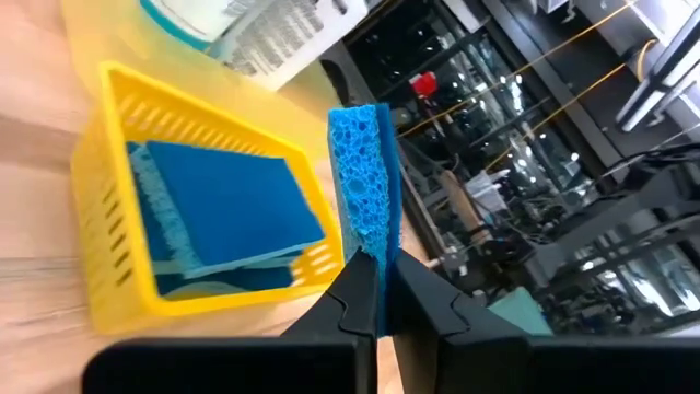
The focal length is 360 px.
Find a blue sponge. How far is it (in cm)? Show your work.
Pixel: (361, 132)
Opposite edges: (357, 107), (384, 301)
Size in pixels = √((384 - 357)² + (301 - 107)²) = 196 px
Real size ≈ 5.0 cm
Depth = focal length × real size / size in pixels = 360 × 5.0 / 196 = 9.2 cm
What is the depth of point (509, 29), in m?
4.451
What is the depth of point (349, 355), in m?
0.034
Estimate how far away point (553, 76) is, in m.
4.207
